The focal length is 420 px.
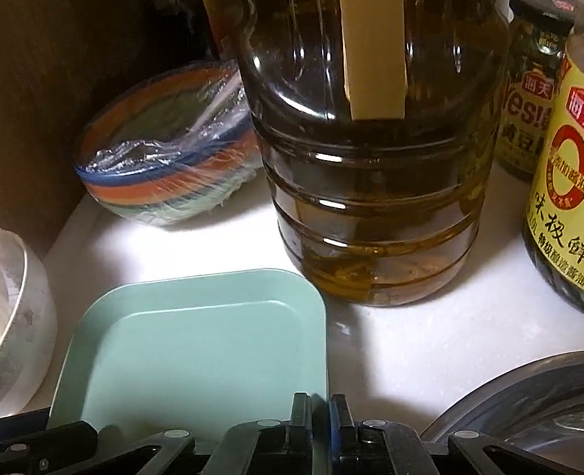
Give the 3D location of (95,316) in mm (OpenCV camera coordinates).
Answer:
(-99, 37, 196)

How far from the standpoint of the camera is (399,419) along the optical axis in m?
0.18

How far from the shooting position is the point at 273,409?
0.508ft

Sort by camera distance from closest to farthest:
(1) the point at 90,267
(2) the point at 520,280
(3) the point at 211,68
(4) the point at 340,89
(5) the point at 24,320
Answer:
(4) the point at 340,89
(5) the point at 24,320
(2) the point at 520,280
(1) the point at 90,267
(3) the point at 211,68

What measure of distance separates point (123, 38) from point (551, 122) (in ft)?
1.09

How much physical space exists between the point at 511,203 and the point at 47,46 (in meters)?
0.34

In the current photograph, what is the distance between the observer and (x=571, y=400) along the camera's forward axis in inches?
5.43

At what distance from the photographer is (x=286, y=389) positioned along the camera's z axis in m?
0.16

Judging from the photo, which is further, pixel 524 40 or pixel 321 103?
pixel 524 40

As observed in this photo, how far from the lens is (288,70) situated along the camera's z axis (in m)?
0.15

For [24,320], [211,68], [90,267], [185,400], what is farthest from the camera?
[211,68]

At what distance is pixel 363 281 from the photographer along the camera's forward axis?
20.3 cm

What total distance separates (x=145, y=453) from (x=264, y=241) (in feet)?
0.63

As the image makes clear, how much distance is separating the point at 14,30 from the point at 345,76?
0.23m

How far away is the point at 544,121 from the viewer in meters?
0.22

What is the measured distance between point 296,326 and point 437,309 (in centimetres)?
8.1

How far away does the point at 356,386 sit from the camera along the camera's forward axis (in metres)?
0.19

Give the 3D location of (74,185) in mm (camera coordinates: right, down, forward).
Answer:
(-173, -46, 307)

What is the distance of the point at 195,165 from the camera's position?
0.782ft

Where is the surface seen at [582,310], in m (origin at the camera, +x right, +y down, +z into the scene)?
(0.155, 0.033, 0.186)

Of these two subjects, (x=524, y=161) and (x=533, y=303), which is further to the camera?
(x=524, y=161)

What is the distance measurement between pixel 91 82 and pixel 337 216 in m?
0.25

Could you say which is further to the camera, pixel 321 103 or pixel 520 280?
pixel 520 280
